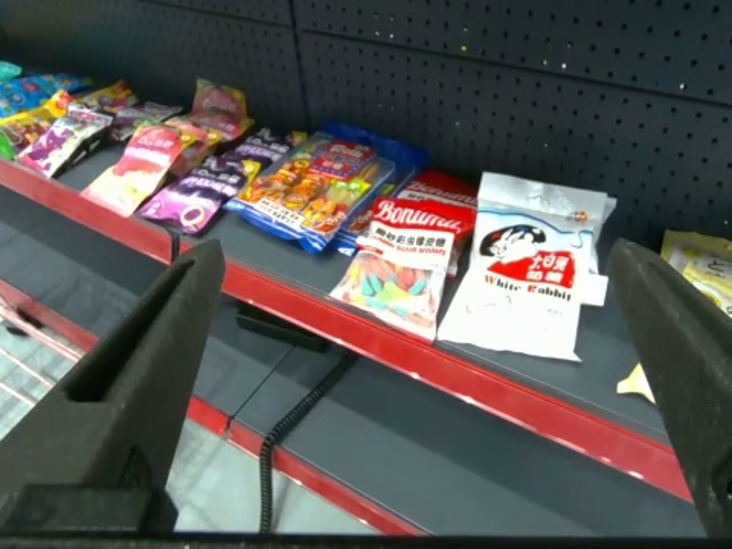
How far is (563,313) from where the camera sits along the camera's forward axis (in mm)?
507

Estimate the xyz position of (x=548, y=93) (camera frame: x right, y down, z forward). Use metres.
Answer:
(0.218, -0.216, 0.594)

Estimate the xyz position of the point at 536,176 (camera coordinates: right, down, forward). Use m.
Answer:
(0.229, -0.132, 0.670)

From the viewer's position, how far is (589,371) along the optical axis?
1.594ft

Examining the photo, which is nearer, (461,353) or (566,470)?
(461,353)

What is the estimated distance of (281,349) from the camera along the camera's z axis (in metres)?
1.015

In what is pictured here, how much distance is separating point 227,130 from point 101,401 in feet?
2.640

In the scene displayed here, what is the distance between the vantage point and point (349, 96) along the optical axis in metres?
0.742

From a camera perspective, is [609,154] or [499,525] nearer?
[609,154]

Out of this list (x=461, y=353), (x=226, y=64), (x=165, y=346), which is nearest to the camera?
(x=165, y=346)

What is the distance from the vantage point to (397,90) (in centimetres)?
69.5

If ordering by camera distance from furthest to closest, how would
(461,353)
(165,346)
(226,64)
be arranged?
1. (226,64)
2. (461,353)
3. (165,346)

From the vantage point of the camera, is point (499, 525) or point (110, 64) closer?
point (499, 525)

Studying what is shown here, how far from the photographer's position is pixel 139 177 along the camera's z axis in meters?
0.737

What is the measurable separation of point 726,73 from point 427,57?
0.327m

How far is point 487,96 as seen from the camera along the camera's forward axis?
63.3cm

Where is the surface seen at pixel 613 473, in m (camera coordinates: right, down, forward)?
(0.406, 0.326, 0.811)

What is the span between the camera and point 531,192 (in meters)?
0.591

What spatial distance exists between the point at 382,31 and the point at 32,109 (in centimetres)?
66.8

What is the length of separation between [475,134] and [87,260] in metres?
0.993

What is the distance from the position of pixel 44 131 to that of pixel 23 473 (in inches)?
37.54

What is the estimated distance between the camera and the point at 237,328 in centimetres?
105.7

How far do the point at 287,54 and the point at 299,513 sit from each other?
2.524 feet
